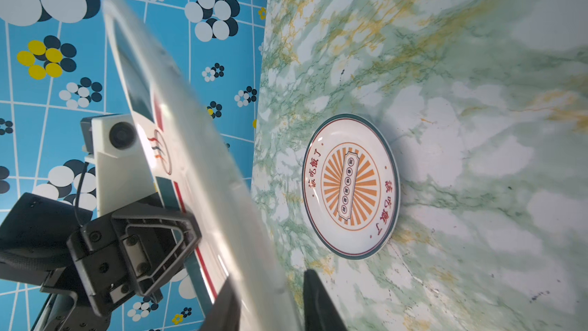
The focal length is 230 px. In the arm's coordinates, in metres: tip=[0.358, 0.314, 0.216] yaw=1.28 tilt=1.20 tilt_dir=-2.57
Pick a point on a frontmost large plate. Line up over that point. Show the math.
Frontmost large plate: at (350, 175)
Going straight down, the gripper lands at: (496, 245)
Error right in the image: about -0.137 m
Error up in the image: about 0.061 m
Image right, in the arm's axes = (cos(yaw), sin(yaw)) = (cos(1.28), sin(1.28)) = (0.287, 0.958)
Image up, in the arm's axes = (-sin(yaw), cos(yaw)) = (-0.958, 0.287)
Move = error right * image right + error up * image up = -0.137 * (0.287, 0.958) + 0.061 * (-0.958, 0.287) = (-0.098, -0.114) m
Goal = tip + move = (0.358, 0.314) + (-0.098, -0.114) = (0.260, 0.200) m
Length of the move = sqrt((-0.098)^2 + (-0.114)^2) = 0.150 m
Lined up to begin with (within 0.02 m)? 0.150 >= 0.02, so no
